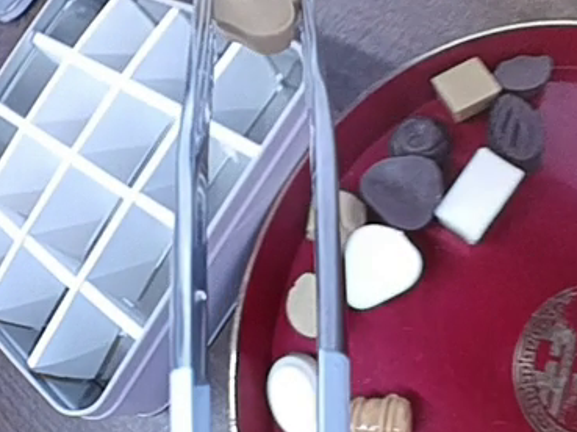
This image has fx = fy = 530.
Q1. A person faces the camera. To push the chocolate at pixel (401, 188) toward the white block at pixel (488, 180), which way should they slide it, their right or left? Answer in JSON.
A1. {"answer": "left"}

Q2. Looking from the camera, on which side of the chocolate at pixel (401, 188) would you fail to find the white block at pixel (488, 180), left or right? Answer in JSON.
A2. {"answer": "left"}

